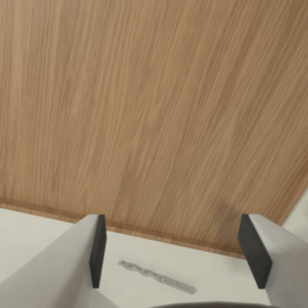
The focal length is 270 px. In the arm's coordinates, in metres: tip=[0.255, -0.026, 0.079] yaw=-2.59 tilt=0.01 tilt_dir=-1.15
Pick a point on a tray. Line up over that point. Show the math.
Tray: at (164, 106)
Going straight down, the gripper lands at: (157, 125)
Offset right in the picture ≈ 0.005 m
Offset up in the picture ≈ 0.016 m
Picture right, in the arm's axes = (cos(yaw), sin(yaw)) = (cos(-2.59), sin(-2.59)) = (-0.852, -0.524)
Picture up, in the arm's axes = (-sin(yaw), cos(yaw)) = (0.524, -0.852)
Move = offset right · picture right + offset up · picture up = 0.005 · (-0.852, -0.524) + 0.016 · (0.524, -0.852) = (0.004, -0.016) m
Goal = tip + move = (0.255, -0.026) + (0.004, -0.016) = (0.259, -0.042) m
Length of the move = √(0.004² + (-0.016)²) = 0.016 m
Lined up to begin with (within 0.02 m)? 0.016 < 0.02, so yes
